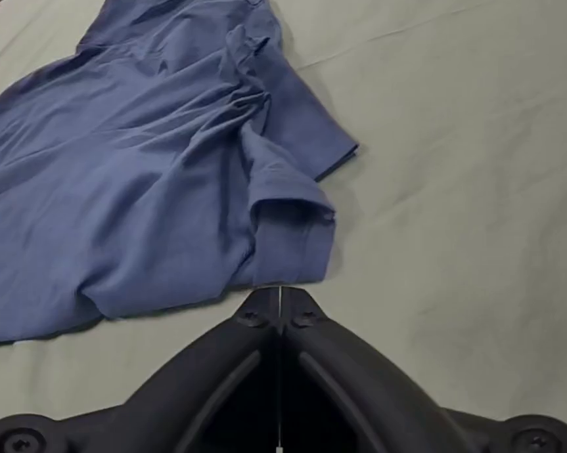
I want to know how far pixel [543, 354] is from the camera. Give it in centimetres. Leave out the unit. 15.2
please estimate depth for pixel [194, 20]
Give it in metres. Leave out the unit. 0.310
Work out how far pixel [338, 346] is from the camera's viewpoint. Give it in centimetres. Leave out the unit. 8.3
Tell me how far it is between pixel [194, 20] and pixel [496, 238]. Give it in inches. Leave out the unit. 12.3
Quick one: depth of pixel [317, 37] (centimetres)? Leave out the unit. 28.5
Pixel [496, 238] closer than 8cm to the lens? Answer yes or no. no
